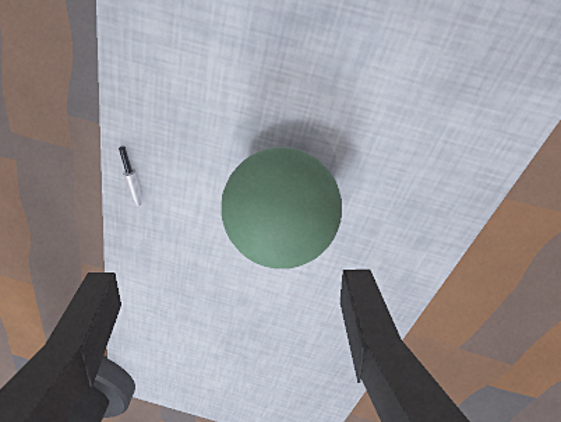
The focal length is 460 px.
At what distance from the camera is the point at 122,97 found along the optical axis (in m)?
0.24

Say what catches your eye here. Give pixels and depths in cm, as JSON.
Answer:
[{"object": "plug", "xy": [130, 178], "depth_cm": 26.9}, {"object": "ball", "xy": [281, 207], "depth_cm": 20.4}]

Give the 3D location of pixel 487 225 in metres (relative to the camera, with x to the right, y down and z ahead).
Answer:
(0.115, 0.008, 0.264)

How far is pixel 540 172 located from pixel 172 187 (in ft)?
0.66

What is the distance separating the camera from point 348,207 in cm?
26.8

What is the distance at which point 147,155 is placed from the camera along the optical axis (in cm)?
26.5

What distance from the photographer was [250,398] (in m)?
0.44

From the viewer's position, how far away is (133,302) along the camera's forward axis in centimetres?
36.7

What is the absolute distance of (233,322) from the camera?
0.36 metres

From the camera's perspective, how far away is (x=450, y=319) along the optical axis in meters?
0.32

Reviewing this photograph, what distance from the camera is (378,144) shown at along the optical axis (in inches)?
9.34

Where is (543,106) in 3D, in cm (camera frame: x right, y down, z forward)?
(12.0, -4.8, 21.1)
